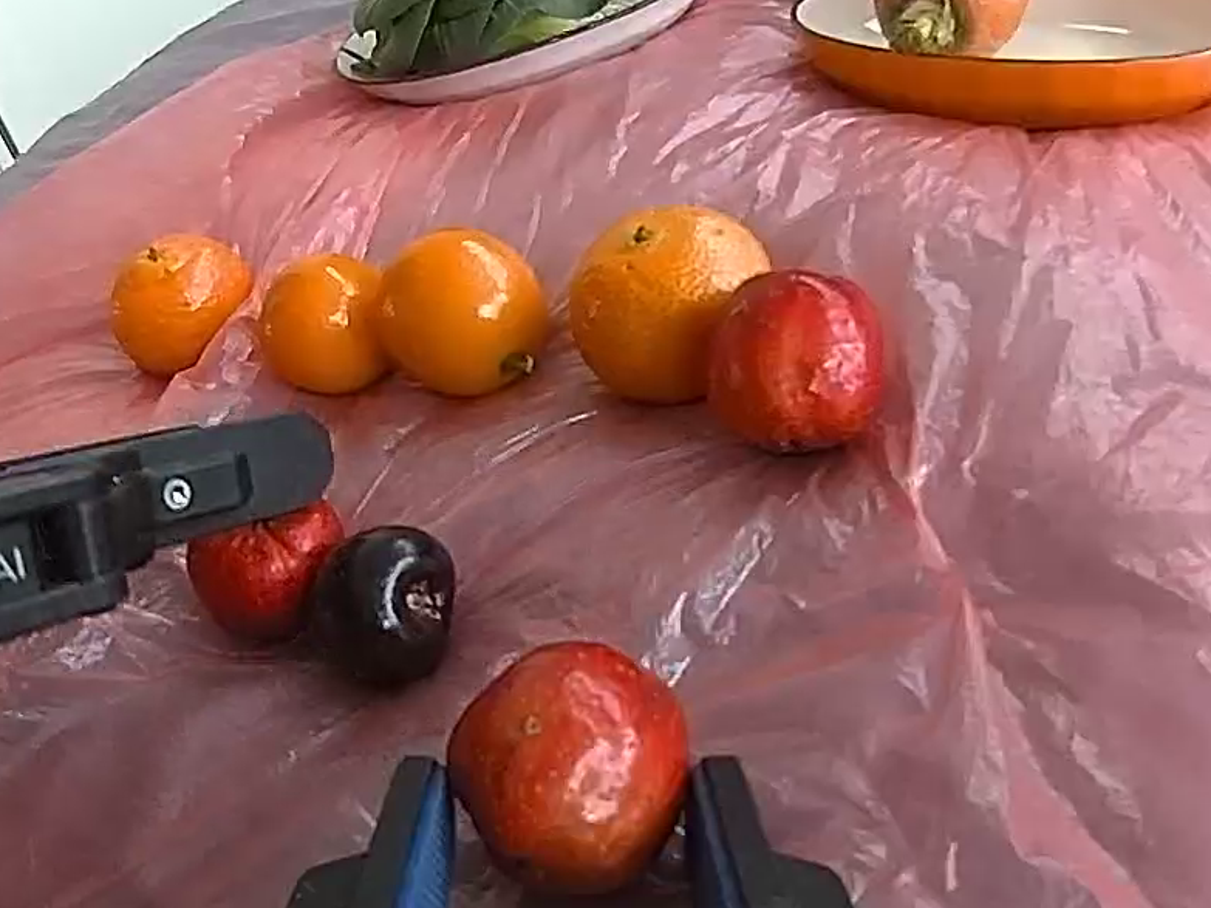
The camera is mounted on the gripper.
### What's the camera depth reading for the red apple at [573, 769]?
approximately 0.110 meters

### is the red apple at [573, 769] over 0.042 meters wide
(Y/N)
N

